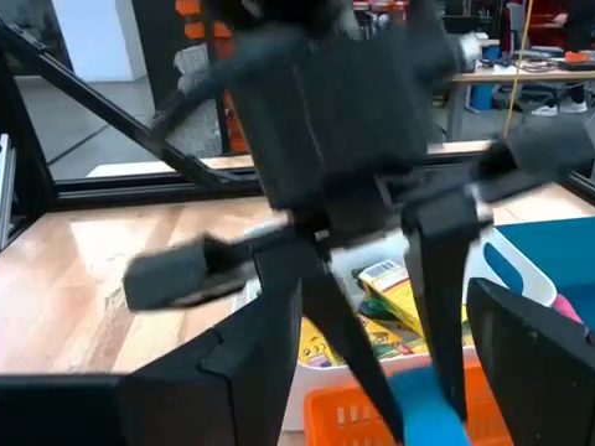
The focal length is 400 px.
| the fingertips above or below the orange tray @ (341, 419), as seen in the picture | above |
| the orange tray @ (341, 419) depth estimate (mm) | 217 |
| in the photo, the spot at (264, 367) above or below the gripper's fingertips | below |
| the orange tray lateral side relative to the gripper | left |
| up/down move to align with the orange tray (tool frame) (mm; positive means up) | -119 |
